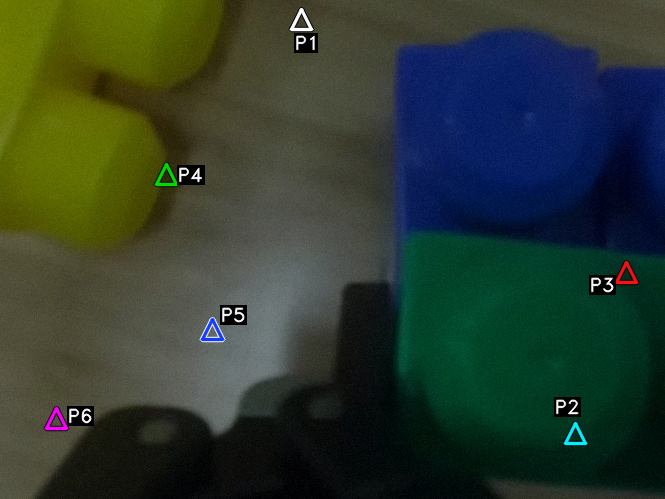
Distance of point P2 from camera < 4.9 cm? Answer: nope
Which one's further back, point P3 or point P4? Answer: point P4
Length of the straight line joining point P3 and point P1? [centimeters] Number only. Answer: 9.6
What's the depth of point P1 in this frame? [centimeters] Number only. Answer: 20.1
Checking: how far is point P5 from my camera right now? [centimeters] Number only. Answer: 20.5
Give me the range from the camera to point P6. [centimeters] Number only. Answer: 20.9
